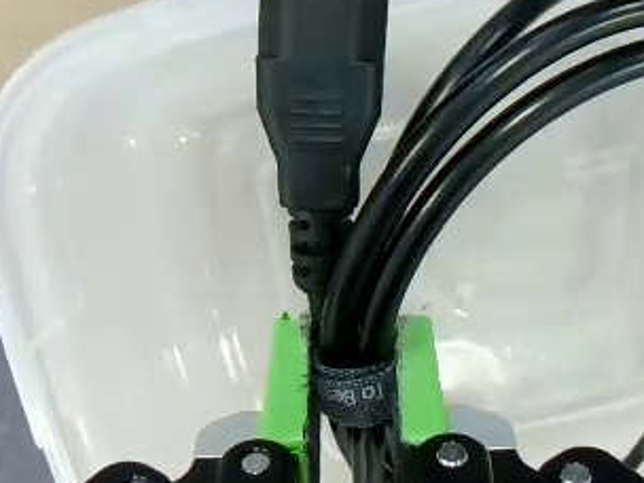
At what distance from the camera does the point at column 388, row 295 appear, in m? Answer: 0.14 m
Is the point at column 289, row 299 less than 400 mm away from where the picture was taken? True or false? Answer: True
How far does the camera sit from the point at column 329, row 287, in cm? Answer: 14 cm
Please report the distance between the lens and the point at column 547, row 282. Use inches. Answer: 11 in
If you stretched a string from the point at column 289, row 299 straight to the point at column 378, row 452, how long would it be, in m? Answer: 0.12 m
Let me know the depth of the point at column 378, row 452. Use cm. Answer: 15 cm
